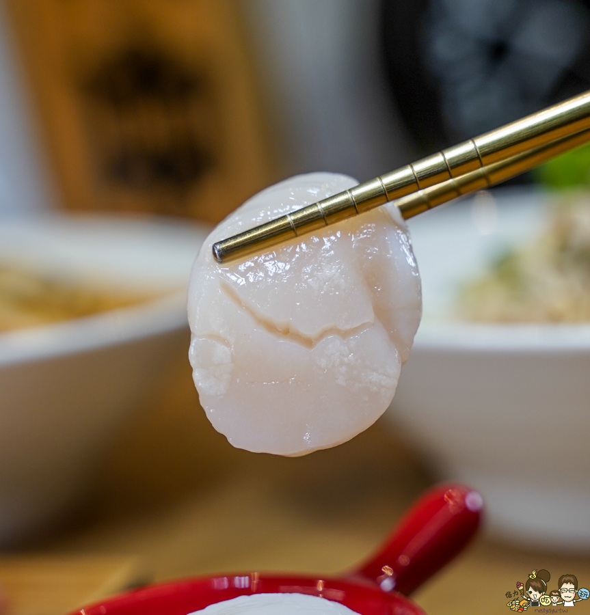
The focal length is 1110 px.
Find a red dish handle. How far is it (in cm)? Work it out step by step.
Pixel: (425, 539)
Edge pixels: (377, 583), (476, 491)
Apparent span = √((476 − 377)² + (583 − 491)²) = 135 px
Physical span ≈ 2.6 cm
Distance = focal length × physical span ÷ apparent span = 1110 × 2.6 ÷ 135 = 21.4 cm
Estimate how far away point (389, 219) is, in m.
0.183
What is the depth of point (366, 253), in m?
0.180
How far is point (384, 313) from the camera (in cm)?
18.2
